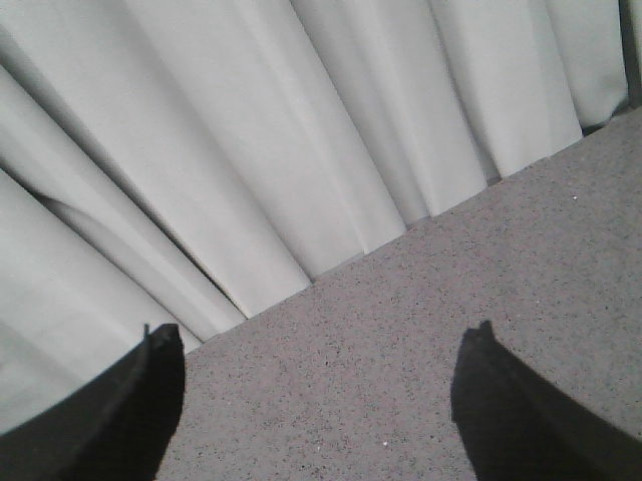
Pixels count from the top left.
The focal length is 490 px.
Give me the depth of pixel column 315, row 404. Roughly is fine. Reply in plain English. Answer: The distance between the lens and pixel column 315, row 404 is 0.58 meters.
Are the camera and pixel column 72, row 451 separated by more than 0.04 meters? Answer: yes
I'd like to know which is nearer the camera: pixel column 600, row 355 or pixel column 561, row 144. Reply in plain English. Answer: Looking at pixel column 600, row 355 and pixel column 561, row 144, the camera sits closer to pixel column 600, row 355.
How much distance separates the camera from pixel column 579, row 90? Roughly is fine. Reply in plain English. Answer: Pixel column 579, row 90 sits 0.71 meters from the camera.
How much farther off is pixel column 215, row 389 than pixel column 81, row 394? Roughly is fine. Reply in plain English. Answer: The range offset of pixel column 215, row 389 beyond pixel column 81, row 394 is 0.57 meters.
